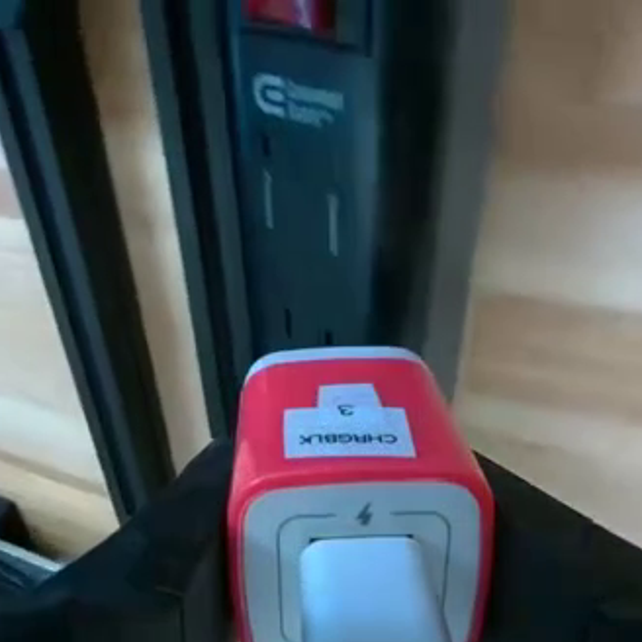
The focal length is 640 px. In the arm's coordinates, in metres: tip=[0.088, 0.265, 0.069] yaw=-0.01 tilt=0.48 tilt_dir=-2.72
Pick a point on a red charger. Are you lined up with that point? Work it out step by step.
Red charger: pixel (355, 468)
Where the gripper would land: (443, 300)
Gap right in the image ≈ 0.011 m, after correcting for the viewing angle (in raw pixels, the point is left of the landing spot)
Gap up in the image ≈ 0.024 m, after correcting for the viewing angle (in raw pixels, the point is below the landing spot)
Image right, in the arm's axes = (cos(yaw), sin(yaw)) = (cos(-0.01), sin(-0.01)) = (1.000, -0.010)
Image up, in the arm's axes = (-sin(yaw), cos(yaw)) = (0.010, 1.000)
Move = gap right × image right + gap up × image up = 0.011 × (1.000, -0.010) + 0.024 × (0.010, 1.000) = (0.011, 0.024) m
New position = tip + move = (0.088, 0.265) + (0.011, 0.024) = (0.099, 0.289) m
Distance to move = √(0.011² + 0.024²) = 0.026 m
Lined up (within 0.02 m)? 0.026 ≥ 0.02, so no
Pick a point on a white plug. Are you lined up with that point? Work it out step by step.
White plug: pixel (372, 619)
Where the gripper would land: (443, 300)
Gap right in the image ≈ 0.017 m, after correcting for the viewing angle (in raw pixels, the point is left of the landing spot)
Gap up in the image ≈ 0.013 m, after correcting for the viewing angle (in raw pixels, the point is below the landing spot)
Image right, in the arm's axes = (cos(yaw), sin(yaw)) = (cos(-0.01), sin(-0.01)) = (1.000, -0.010)
Image up, in the arm's axes = (-sin(yaw), cos(yaw)) = (0.010, 1.000)
Move = gap right × image right + gap up × image up = 0.017 × (1.000, -0.010) + 0.013 × (0.010, 1.000) = (0.017, 0.013) m
New position = tip + move = (0.088, 0.265) + (0.017, 0.013) = (0.105, 0.278) m
Distance to move = √(0.017² + 0.013²) = 0.021 m
Lined up (within 0.02 m)? 0.021 ≥ 0.02, so no
